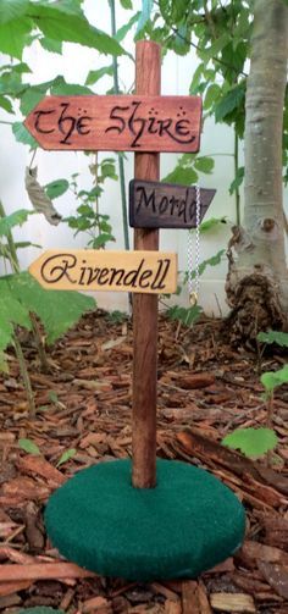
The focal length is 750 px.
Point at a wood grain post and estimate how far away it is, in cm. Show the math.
Pixel: (147, 300)
Edges: (143, 487), (147, 40)
Size in the image = sqrt((147 - 143)^2 + (487 - 40)^2) = 447 px
True size ≈ 35.0 cm
Distance from the camera = focal length * true size / size in the image = 750 * 35.0 / 447 = 58.7 cm
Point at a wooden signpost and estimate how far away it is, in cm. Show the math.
Pixel: (142, 264)
Edges: (138, 44), (142, 487)
Size in the image = sqrt((142 - 138)^2 + (487 - 44)^2) = 443 px
True size ≈ 32.5 cm
Distance from the camera = focal length * true size / size in the image = 750 * 32.5 / 443 = 55.0 cm
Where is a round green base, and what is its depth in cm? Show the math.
Pixel: (145, 523)
Edges: (45, 518), (243, 525)
Size in the image = sqrt((243 - 45)^2 + (525 - 518)^2) = 198 px
True size ≈ 14.8 cm
Distance from the camera = focal length * true size / size in the image = 750 * 14.8 / 198 = 56.1 cm
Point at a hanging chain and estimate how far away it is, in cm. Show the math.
Pixel: (197, 254)
Edges: (192, 305), (198, 186)
Size in the image = sqrt((198 - 192)^2 + (305 - 186)^2) = 119 px
True size ≈ 9.3 cm
Distance from the camera = focal length * true size / size in the image = 750 * 9.3 / 119 = 58.6 cm
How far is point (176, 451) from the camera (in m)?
0.704
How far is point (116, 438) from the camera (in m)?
0.732
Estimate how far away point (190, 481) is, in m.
0.622
